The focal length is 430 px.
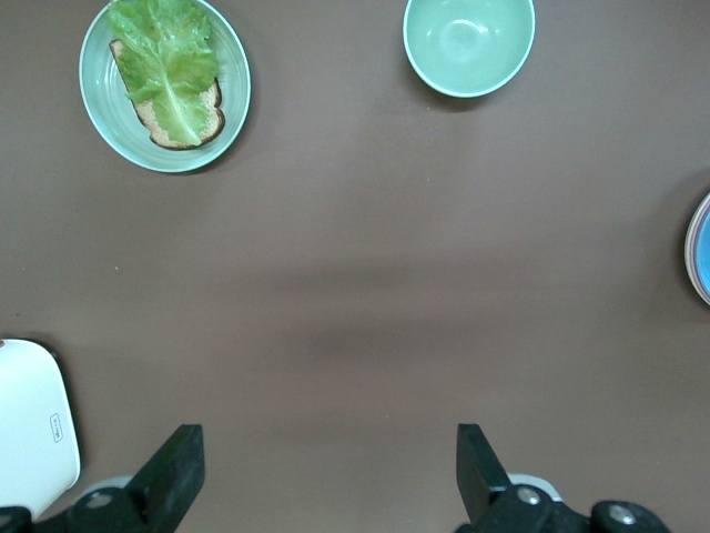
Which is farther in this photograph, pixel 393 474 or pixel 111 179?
pixel 393 474

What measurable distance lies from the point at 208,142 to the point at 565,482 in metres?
0.66

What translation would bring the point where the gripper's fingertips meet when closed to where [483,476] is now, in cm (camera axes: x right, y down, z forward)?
(4.4, -0.7, -4.9)

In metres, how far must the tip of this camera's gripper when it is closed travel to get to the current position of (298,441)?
0.48

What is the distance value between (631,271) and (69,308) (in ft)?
2.41

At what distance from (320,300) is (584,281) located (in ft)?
1.10

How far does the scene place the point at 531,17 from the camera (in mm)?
456

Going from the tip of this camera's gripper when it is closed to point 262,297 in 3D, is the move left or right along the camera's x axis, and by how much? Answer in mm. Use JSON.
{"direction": "left", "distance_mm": 115}

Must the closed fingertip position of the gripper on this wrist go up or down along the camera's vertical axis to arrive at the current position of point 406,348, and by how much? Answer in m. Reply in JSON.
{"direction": "down", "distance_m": 0.038}

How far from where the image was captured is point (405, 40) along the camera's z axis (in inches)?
18.19

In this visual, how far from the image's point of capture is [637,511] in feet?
0.31

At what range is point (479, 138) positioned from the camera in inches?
20.09

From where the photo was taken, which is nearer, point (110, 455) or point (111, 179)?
point (111, 179)

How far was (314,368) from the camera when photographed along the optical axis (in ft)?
1.89

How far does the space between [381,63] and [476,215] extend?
21.2 cm

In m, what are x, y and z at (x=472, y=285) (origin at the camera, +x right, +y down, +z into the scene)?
(0.144, 0.018, 0.546)

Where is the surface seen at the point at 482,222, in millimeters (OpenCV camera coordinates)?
(152, -60, 530)

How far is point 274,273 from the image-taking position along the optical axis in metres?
0.55

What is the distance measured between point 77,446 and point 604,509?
706 mm

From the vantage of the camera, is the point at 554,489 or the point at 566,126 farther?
the point at 554,489

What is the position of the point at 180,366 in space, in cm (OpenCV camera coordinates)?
(-24.4, 13.1, 58.6)

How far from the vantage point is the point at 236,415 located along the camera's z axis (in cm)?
59.7

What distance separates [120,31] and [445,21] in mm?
362

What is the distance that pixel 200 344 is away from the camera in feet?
1.90

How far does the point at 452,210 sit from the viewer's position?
1.732ft
